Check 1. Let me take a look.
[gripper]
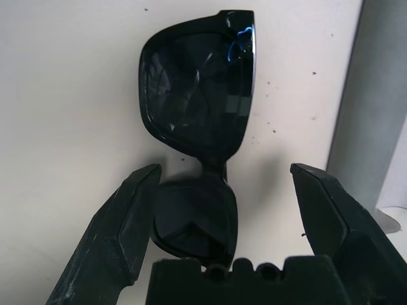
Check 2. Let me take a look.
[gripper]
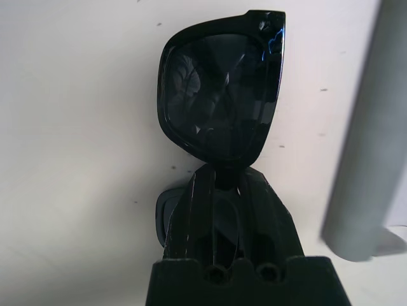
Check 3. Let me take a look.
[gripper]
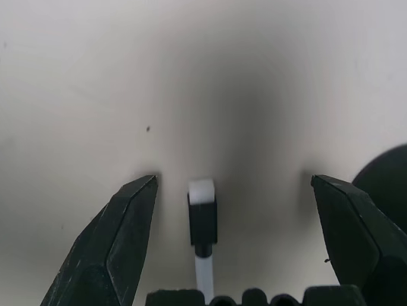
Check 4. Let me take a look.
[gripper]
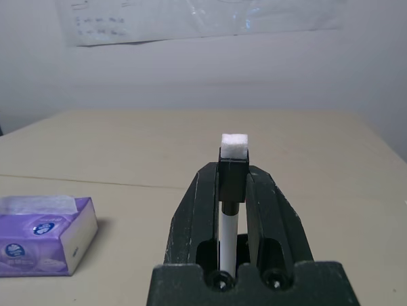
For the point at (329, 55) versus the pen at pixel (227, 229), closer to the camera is the pen at pixel (227, 229).
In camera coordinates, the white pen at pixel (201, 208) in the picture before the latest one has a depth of 131 millimetres.
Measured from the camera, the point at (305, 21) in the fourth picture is 1171 millimetres away.
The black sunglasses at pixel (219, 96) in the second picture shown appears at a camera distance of 109 millimetres.
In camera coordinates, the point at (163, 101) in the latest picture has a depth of 1462 millimetres.
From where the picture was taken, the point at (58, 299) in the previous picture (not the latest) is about 65 millimetres away.
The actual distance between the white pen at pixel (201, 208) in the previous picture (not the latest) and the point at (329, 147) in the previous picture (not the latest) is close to 63 millimetres.
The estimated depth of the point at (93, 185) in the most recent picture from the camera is 566 millimetres.
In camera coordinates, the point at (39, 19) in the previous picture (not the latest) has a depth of 98 millimetres.
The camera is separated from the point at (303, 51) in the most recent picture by 1219 millimetres.
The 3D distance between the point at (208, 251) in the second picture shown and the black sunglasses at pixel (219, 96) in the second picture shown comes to 63 millimetres.
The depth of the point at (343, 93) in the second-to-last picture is 123 millimetres.
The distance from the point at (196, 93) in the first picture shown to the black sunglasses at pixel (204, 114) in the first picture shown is 11 millimetres.
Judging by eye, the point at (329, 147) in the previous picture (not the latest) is 134 millimetres from the camera.
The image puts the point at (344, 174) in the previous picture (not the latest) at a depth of 142 millimetres.
